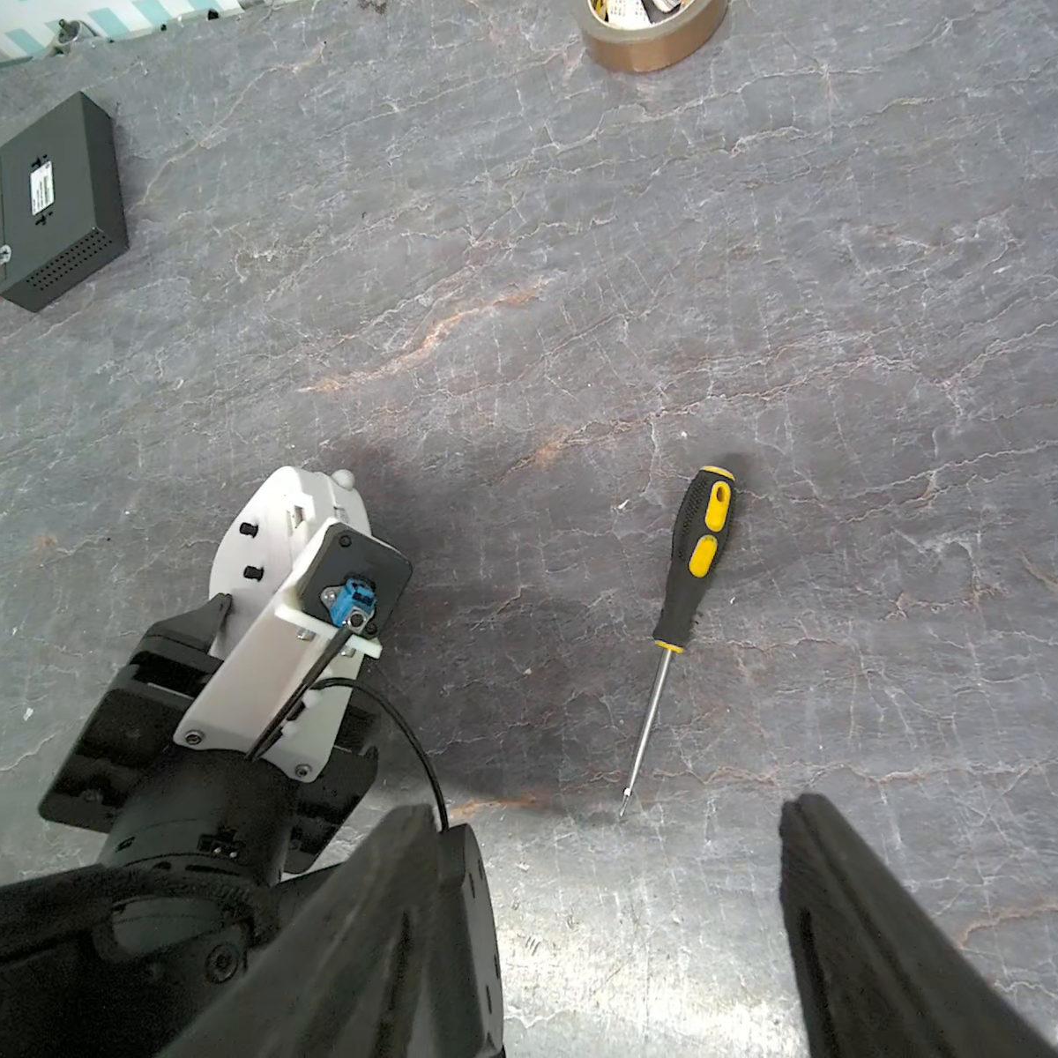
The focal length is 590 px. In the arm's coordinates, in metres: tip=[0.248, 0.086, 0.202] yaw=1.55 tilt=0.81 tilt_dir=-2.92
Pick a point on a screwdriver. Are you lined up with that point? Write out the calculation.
Screwdriver: pixel (704, 512)
Going straight down, the gripper lands at: (710, 766)
Offset right in the picture ~ 0.004 m
Offset up in the picture ~ 0.105 m
Picture right, in the arm's axes = (cos(yaw), sin(yaw)) = (cos(1.55), sin(1.55)) = (0.021, 1.000)
Picture up, in the arm's axes = (-sin(yaw), cos(yaw)) = (-1.000, 0.021)
Move = offset right * picture right + offset up * picture up = 0.004 * (0.021, 1.000) + 0.105 * (-1.000, 0.021) = (-0.105, 0.006) m
New position = tip + move = (0.248, 0.086) + (-0.105, 0.006) = (0.143, 0.092) m
Length of the move = sqrt((-0.105)**2 + 0.006**2) = 0.105 m
Lined up (within 0.02 m)? 0.105 >= 0.02, so no
